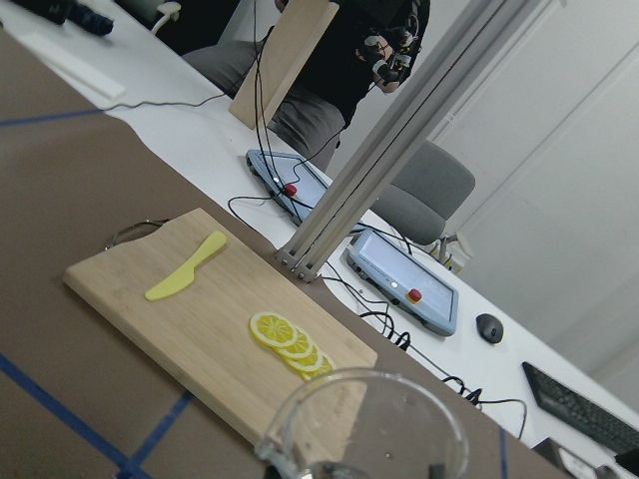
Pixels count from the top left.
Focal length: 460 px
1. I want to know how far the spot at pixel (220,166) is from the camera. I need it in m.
1.05 meters
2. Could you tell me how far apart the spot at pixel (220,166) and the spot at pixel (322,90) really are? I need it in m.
0.68 meters
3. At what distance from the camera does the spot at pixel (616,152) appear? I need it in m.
2.22 meters
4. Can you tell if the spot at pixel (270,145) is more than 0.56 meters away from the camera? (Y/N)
Y
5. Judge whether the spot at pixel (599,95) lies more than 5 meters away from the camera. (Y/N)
N
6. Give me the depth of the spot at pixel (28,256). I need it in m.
0.46 meters
